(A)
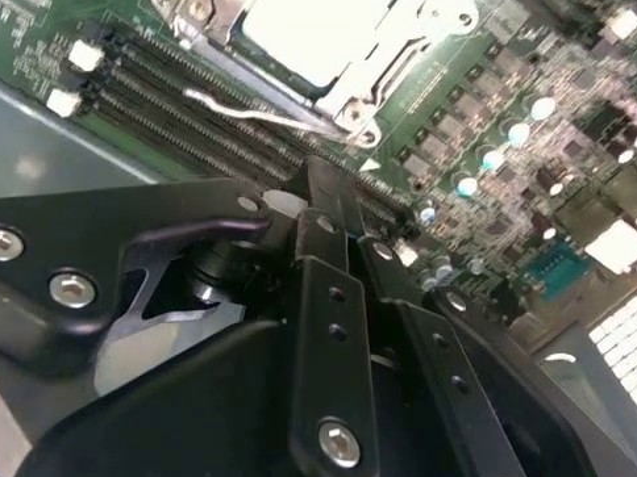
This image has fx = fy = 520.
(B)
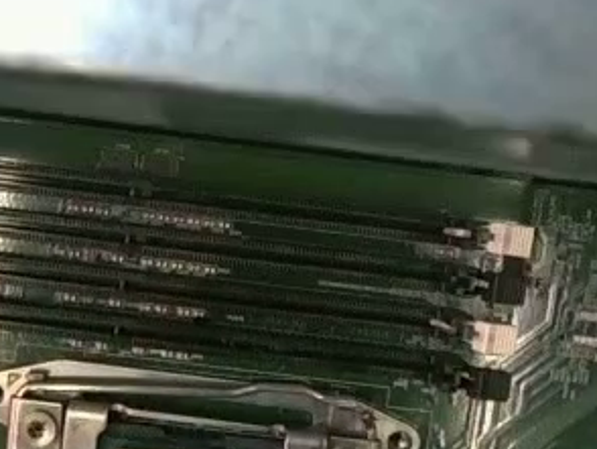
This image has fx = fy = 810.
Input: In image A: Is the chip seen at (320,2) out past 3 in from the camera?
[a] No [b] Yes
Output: [b] Yes
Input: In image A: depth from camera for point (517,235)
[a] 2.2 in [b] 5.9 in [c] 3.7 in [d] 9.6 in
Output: [d] 9.6 in
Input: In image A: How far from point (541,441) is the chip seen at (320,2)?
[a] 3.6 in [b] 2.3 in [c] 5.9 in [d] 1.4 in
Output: [c] 5.9 in
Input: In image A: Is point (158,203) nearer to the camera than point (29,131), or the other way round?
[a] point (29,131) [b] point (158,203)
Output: [b] point (158,203)
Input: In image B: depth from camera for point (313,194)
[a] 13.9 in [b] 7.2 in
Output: [b] 7.2 in
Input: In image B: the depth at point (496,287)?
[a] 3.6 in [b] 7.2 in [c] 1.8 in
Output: [b] 7.2 in
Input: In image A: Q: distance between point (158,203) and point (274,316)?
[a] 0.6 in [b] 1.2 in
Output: [b] 1.2 in
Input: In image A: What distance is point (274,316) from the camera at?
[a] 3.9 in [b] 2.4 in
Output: [a] 3.9 in
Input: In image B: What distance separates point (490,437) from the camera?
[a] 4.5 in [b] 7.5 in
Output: [b] 7.5 in
